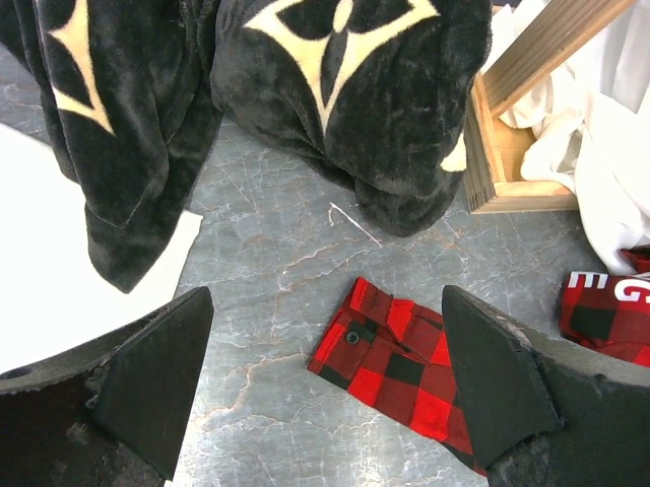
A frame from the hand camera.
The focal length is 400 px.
- How far apart, point to point, are the spot at (91, 319) and the spot at (461, 419)? [mm] Number only.
= 342
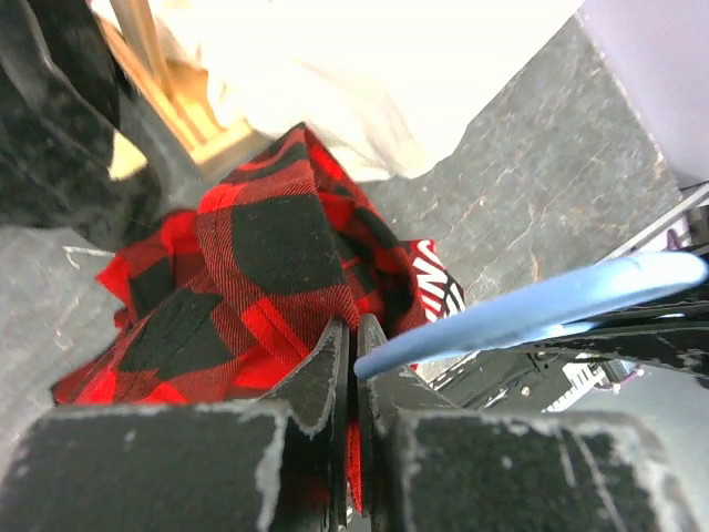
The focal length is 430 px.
- How far apart, point to point, are the spot at (373, 202) and the spot at (334, 400)? [mm] Number only.
= 460
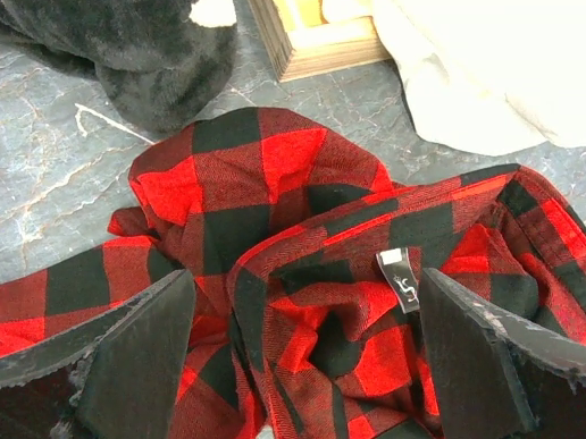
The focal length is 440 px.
- How far apart, point to point, are the spot at (144, 276) and the spot at (119, 294)? [mm] Number only.
= 31
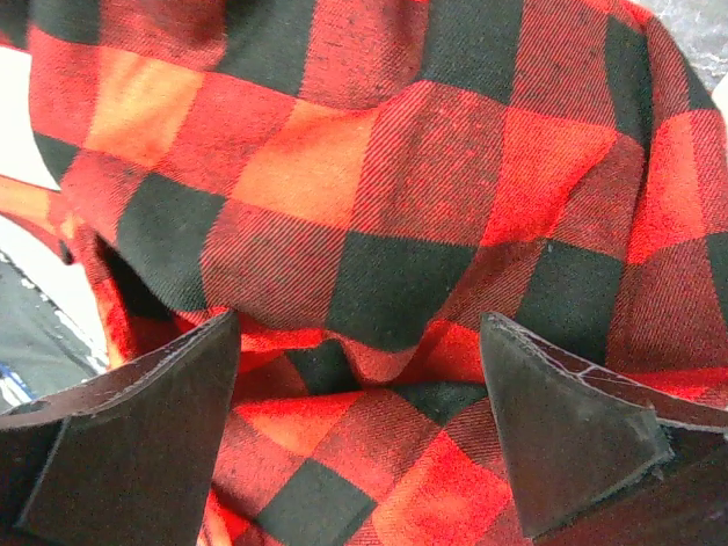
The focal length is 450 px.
- How far apart, point to point, are the spot at (361, 206) and the spot at (501, 521)? [mm] Number only.
= 107
